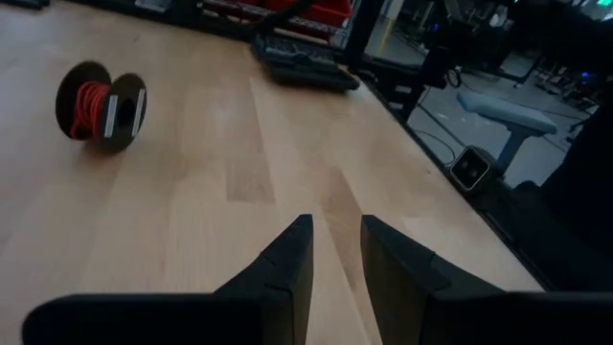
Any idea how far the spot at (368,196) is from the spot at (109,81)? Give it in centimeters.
26.3 centimeters

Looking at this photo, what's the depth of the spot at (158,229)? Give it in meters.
0.221 meters

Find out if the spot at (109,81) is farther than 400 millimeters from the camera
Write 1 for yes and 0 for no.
0

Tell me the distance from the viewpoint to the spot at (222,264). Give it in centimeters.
21.5 centimeters

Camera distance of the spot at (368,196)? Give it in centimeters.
33.1 centimeters

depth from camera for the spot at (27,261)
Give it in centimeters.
17.8 centimeters

